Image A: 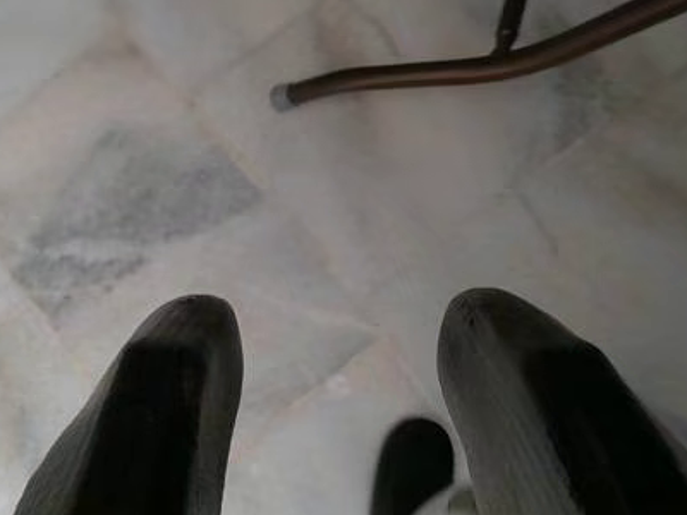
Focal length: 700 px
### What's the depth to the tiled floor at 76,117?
roughly 68.7 centimeters

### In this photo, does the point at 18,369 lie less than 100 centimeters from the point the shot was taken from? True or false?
true

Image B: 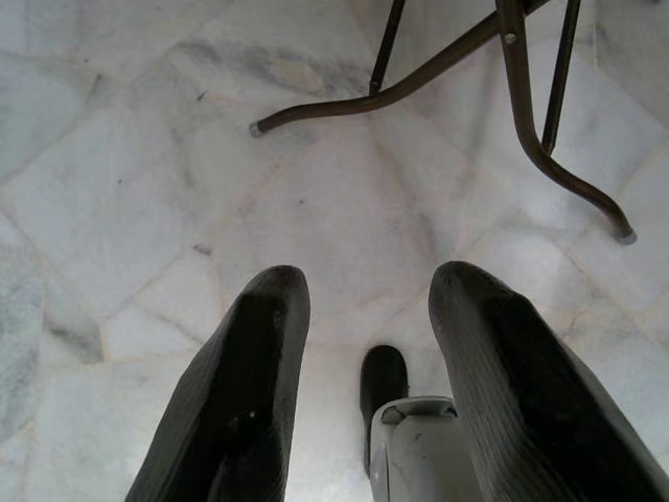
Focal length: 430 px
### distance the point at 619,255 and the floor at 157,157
roughly 76.3 centimeters

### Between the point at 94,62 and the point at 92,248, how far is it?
roughly 34.3 centimeters

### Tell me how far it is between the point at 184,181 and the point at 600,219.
roughly 67.5 centimeters

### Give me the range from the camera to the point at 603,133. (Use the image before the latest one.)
roughly 69.0 centimeters

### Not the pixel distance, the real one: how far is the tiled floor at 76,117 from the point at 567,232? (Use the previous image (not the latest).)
roughly 49.0 centimeters

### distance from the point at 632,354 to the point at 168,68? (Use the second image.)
roughly 88.7 centimeters

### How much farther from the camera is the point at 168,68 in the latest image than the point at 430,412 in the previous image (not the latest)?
10.5 centimeters

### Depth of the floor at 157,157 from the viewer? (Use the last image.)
roughly 70.7 centimeters

